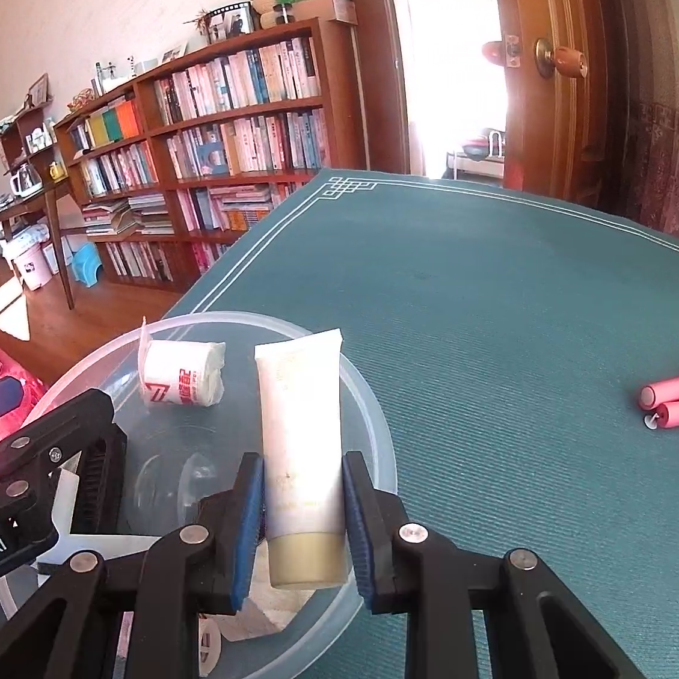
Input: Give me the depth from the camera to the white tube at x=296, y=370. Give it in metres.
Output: 0.131 m
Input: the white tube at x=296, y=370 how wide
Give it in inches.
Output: 0.9 in
